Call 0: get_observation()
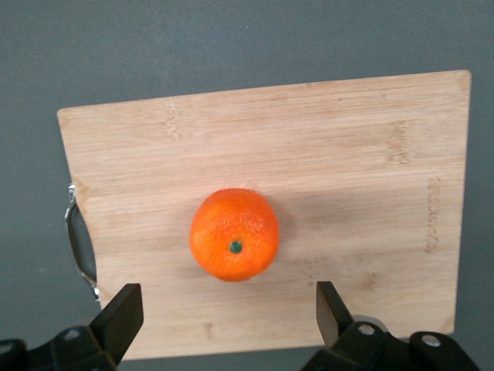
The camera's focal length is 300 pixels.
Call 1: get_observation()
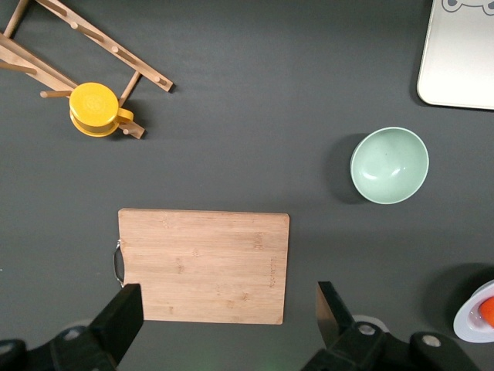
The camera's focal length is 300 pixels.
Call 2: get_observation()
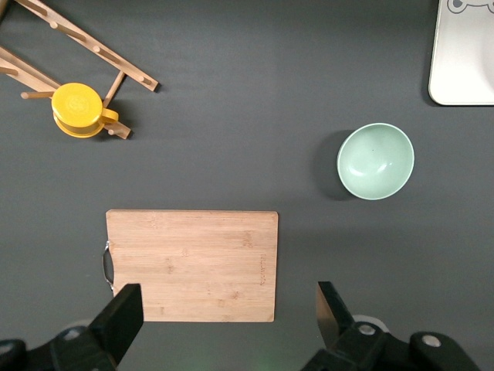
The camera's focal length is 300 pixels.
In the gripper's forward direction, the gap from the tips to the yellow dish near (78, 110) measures 291mm.
